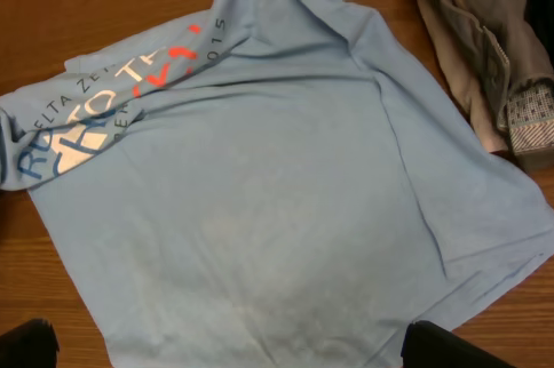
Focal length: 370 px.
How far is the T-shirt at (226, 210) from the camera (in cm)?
37.7
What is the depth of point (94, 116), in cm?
43.8
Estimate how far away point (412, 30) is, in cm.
36.8
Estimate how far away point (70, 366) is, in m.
0.412
